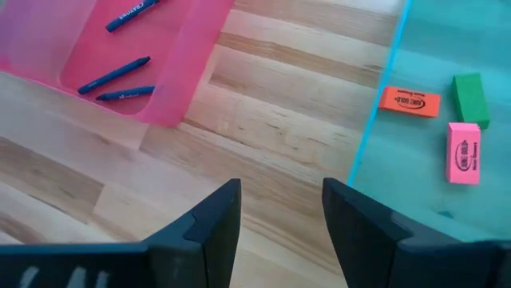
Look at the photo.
If I tell you to grab whichever is farther right in the image, which do you take, the blue crayon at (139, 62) or the pink eraser?

the pink eraser

A pointer held at the pink eraser should indicate the blue crayon. Which way in the image does it aim horizontally, left or right?

left

If the photo were a map with north at the top, would the pink eraser be south of the blue crayon?

yes

